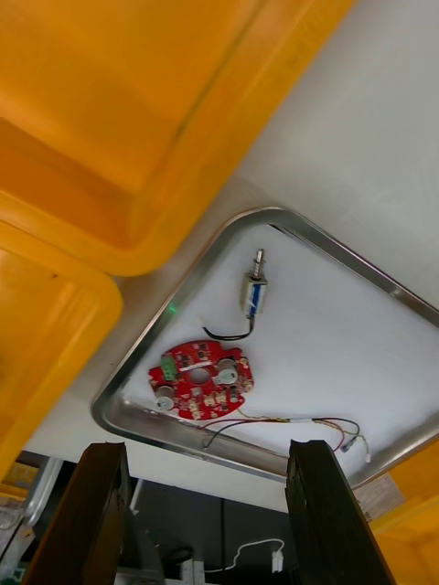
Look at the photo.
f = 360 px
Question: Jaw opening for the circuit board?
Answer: approx. 8.8 cm

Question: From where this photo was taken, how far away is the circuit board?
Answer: approx. 32.7 cm

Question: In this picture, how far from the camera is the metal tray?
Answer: approx. 32.4 cm

